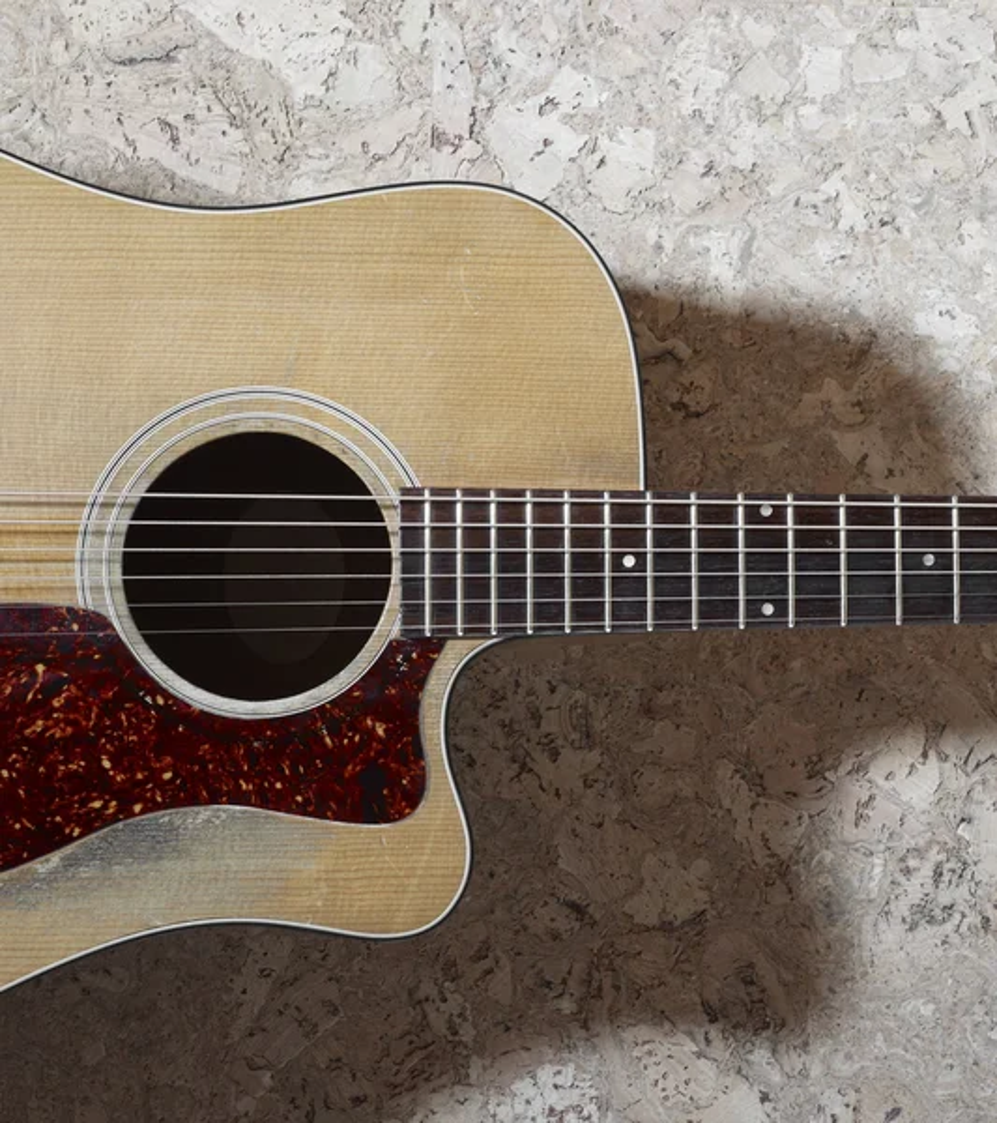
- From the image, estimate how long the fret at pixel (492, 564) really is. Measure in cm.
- 5.5 cm
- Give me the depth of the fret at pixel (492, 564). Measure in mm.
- 583 mm
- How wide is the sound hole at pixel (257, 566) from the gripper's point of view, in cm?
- 10.5 cm
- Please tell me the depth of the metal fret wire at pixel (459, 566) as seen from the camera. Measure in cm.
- 58.2 cm
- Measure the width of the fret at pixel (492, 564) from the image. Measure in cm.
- 0.3 cm
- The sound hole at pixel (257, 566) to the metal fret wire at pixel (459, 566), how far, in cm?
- 10.0 cm
